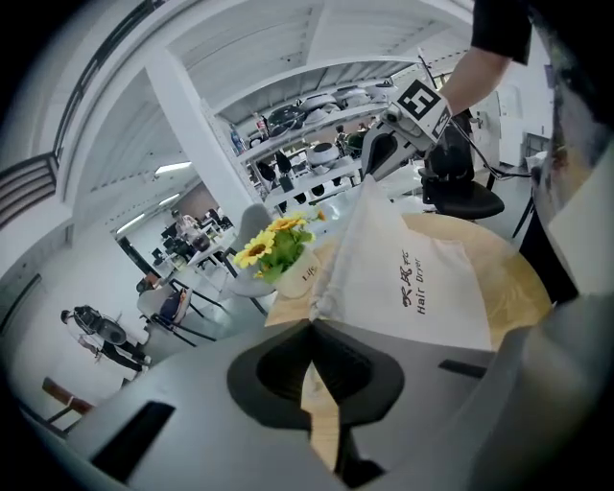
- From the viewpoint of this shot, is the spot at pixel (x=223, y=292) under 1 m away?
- no
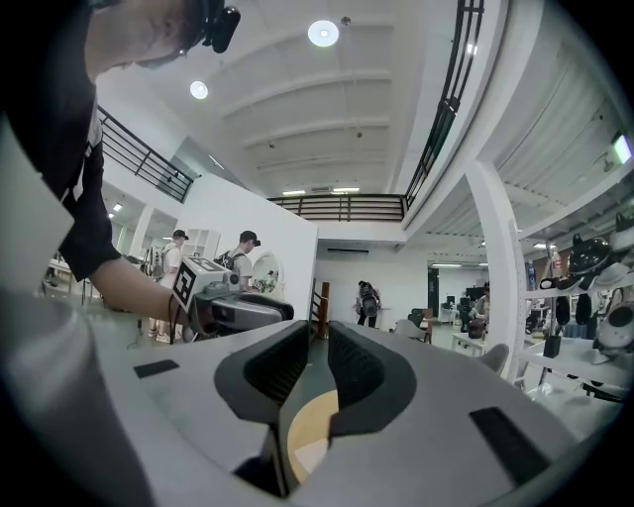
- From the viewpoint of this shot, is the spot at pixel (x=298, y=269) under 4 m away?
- yes
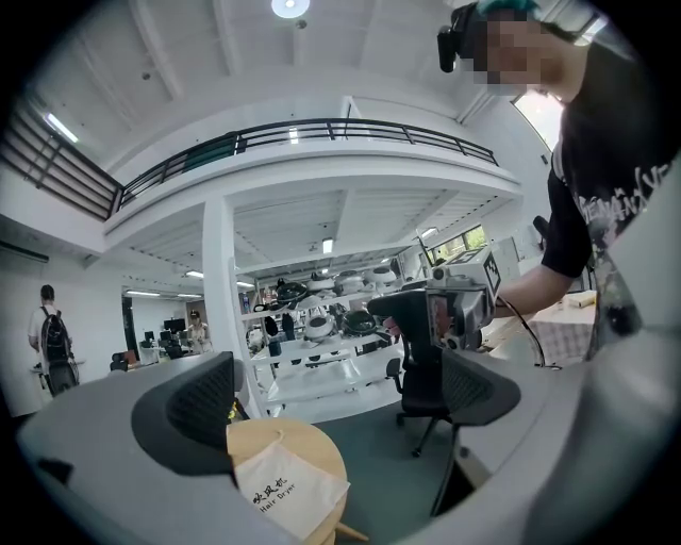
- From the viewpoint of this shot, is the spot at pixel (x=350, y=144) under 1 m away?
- no
